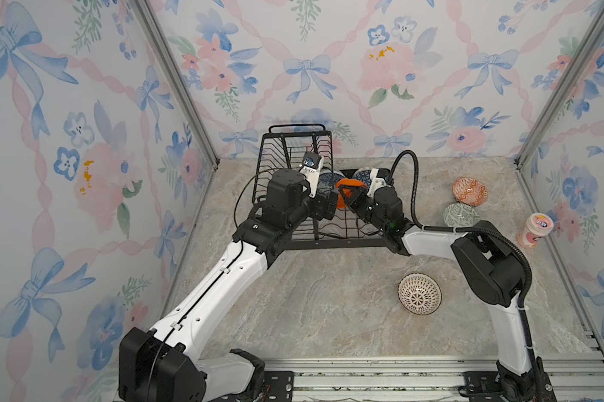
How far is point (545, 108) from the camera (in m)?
1.066
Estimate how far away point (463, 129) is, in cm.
115.2
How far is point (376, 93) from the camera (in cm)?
104.6
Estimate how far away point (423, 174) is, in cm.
118.8
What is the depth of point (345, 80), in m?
1.014
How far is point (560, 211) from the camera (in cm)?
104.4
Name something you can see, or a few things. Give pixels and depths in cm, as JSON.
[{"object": "red patterned bowl", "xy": [469, 191], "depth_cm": 111.4}, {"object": "pink yogurt cup", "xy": [537, 224], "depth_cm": 91.8}]
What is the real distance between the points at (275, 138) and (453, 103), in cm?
59.2
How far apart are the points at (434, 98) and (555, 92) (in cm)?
37.1
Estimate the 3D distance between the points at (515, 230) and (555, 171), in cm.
25.1
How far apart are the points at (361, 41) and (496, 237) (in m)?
0.658
